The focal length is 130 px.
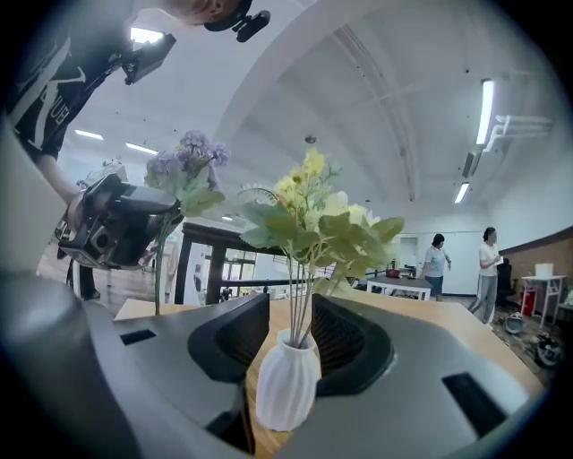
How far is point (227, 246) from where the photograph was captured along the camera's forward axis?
0.585m

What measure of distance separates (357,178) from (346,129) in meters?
1.899

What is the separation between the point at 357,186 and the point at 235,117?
14.096ft

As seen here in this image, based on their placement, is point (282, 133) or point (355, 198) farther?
point (355, 198)

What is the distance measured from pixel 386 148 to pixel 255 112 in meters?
2.892

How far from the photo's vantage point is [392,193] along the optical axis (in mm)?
4031

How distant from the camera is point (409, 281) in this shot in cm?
138.6

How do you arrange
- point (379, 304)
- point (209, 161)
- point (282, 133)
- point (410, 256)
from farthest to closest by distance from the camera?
point (410, 256), point (282, 133), point (379, 304), point (209, 161)

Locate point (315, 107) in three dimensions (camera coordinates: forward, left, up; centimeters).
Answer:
(190.6, -48.7, 213.7)

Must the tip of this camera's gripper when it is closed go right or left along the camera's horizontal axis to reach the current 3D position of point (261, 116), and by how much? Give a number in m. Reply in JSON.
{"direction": "left", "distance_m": 0.515}

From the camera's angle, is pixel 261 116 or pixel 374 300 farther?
pixel 261 116

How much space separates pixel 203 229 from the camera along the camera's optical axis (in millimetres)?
505

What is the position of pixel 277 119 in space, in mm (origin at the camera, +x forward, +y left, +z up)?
(2278, 202, 2155)

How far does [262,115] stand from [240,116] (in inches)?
64.15

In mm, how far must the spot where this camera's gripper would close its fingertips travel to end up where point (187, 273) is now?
561

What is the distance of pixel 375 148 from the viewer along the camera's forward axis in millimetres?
2498

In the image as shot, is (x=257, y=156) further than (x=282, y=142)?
Yes

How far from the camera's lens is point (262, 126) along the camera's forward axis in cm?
248.1

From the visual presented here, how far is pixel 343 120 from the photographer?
6.775 feet

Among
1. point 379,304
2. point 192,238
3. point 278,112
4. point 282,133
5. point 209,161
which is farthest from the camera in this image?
point 282,133

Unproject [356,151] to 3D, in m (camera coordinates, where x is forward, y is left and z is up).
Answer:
(2.750, -1.622, 1.811)

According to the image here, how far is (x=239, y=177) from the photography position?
14.889ft

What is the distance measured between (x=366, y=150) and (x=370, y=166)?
0.644m

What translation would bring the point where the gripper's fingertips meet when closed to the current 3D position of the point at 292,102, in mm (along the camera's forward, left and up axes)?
(1770, -81, 2251)

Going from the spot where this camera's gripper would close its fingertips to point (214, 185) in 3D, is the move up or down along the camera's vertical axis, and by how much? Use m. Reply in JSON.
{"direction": "up", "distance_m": 0.123}

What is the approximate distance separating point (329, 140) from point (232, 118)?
230.8 cm

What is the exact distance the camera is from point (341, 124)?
215.2 cm
